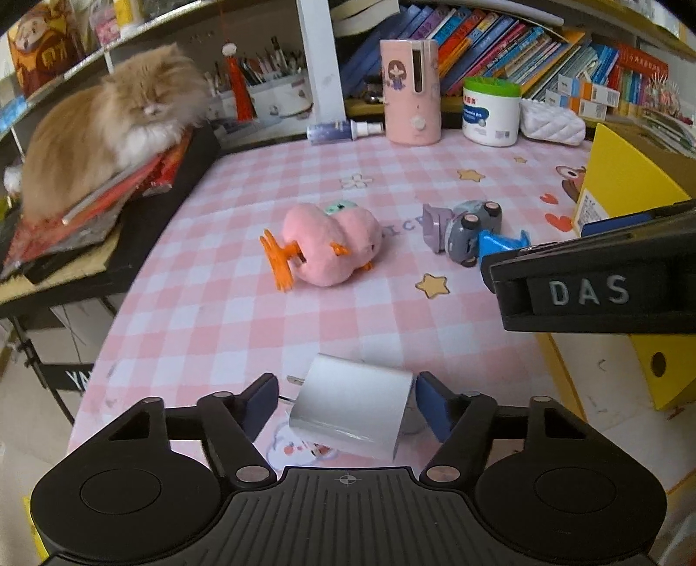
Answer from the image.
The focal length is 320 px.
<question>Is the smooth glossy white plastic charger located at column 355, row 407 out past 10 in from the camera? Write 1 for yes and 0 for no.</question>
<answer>0</answer>
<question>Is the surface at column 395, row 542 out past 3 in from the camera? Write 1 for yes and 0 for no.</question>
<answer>0</answer>
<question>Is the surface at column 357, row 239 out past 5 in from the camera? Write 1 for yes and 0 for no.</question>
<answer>1</answer>
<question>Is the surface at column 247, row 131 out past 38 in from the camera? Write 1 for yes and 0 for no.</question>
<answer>0</answer>
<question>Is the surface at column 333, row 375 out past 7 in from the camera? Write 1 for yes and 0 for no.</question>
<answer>0</answer>
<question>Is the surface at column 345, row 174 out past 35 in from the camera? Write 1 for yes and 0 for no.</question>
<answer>0</answer>
